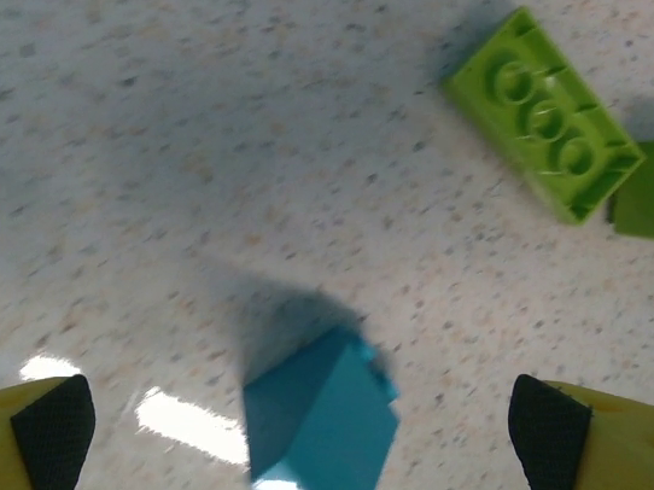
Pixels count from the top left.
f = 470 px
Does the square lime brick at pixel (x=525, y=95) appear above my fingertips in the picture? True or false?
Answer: true
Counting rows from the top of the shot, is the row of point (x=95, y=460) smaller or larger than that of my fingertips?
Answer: larger
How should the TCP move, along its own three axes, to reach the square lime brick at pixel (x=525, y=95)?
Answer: right 68 mm, up 45 mm, forward 80 mm
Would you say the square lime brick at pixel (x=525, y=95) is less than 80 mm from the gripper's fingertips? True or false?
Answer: false
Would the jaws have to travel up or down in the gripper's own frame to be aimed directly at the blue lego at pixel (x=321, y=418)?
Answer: down
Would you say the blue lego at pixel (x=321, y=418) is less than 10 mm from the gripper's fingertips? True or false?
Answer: false
